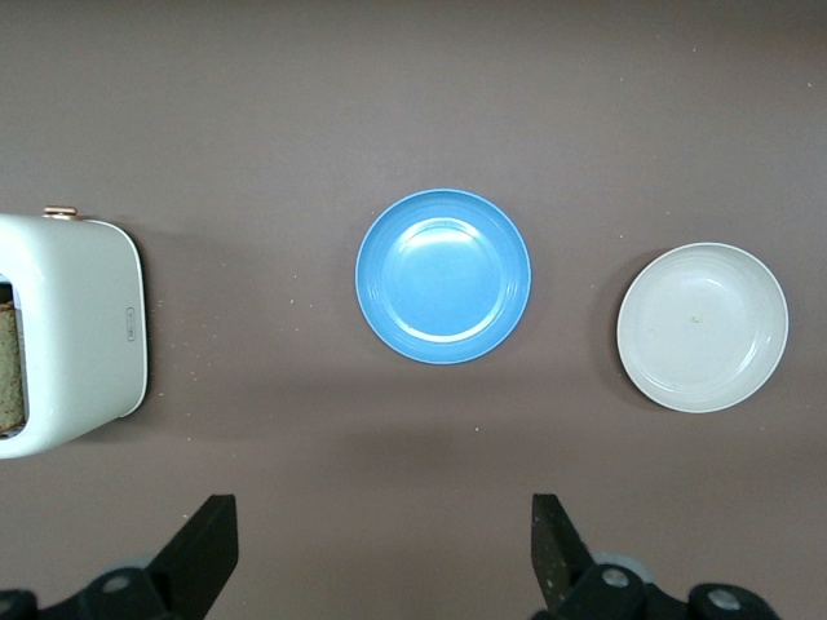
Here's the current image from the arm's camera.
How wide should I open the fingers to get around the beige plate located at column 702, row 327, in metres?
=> Roughly 0.199 metres.
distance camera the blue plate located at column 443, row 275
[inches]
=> It's 23.0 inches away.
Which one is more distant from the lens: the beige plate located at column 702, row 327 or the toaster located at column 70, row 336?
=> The beige plate is further.
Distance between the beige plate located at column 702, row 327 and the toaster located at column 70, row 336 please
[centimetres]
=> Around 67.3 centimetres, point to point.
